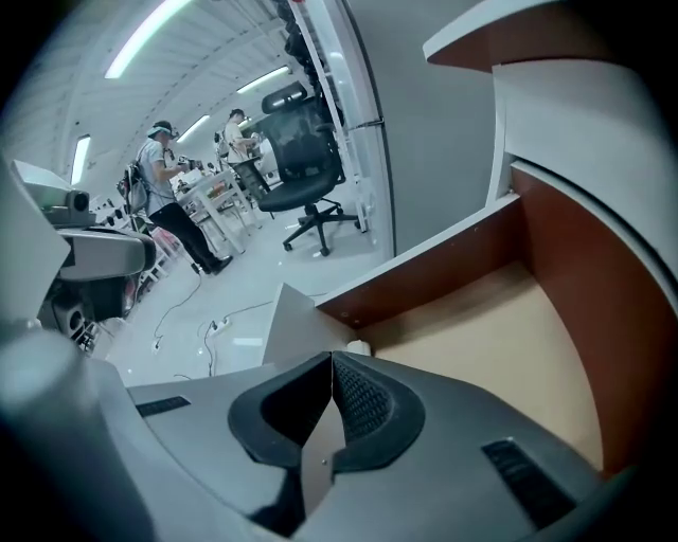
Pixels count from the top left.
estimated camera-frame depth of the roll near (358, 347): 21.6 centimetres.
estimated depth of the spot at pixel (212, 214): 123.2 centimetres.
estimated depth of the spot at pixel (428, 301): 20.3 centimetres.
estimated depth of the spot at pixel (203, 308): 112.4 centimetres.
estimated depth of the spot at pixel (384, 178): 44.5 centimetres.
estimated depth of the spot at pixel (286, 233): 153.2 centimetres.
